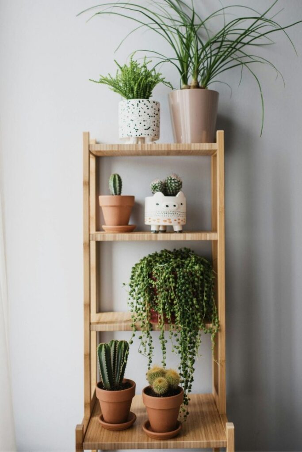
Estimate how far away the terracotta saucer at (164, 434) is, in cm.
141.9
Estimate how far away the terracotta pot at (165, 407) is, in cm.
142.6
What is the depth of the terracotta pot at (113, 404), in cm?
146.6
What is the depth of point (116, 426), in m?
1.467
